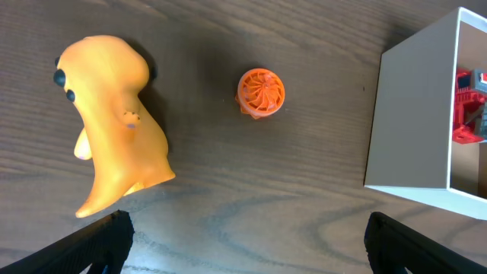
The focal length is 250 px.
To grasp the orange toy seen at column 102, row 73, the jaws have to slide left.
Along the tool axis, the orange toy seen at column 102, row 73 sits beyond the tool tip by 12.4 centimetres.
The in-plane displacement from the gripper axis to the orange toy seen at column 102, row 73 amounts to 11.2 centimetres left and 3.2 centimetres up.
